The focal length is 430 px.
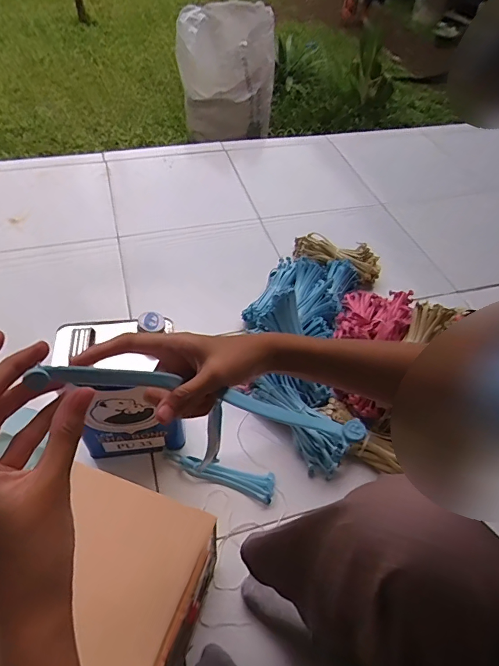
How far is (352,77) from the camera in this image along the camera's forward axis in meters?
1.97

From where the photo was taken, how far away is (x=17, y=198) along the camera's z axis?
3.971 feet

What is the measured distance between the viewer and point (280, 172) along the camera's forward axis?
5.209 ft

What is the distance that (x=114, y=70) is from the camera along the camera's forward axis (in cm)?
228.1

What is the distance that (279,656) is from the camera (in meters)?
0.57

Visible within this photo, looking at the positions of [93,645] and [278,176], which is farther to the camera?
[278,176]

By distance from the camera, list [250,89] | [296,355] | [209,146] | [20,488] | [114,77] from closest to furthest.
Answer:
1. [20,488]
2. [296,355]
3. [209,146]
4. [250,89]
5. [114,77]

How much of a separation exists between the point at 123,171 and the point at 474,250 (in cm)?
118.3

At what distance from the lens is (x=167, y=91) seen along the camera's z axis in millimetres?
2159

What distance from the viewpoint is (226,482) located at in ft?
2.36

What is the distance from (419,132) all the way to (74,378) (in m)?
1.61

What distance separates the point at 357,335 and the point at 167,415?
0.57 m

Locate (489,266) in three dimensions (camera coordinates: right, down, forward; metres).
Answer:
(0.843, -0.234, 1.499)

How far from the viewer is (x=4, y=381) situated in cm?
23.3

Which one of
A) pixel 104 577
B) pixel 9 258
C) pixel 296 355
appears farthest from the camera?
pixel 9 258

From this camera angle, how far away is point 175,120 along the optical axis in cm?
199.6

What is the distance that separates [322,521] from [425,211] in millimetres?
1156

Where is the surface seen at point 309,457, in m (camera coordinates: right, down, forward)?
(0.100, 0.210, 0.720)

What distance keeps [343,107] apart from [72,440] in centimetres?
216.4

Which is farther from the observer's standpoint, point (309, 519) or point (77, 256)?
point (77, 256)

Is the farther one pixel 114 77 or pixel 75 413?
pixel 114 77

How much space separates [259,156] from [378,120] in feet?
3.18

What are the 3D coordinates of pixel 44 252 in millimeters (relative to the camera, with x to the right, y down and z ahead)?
(-531, -209, 1107)
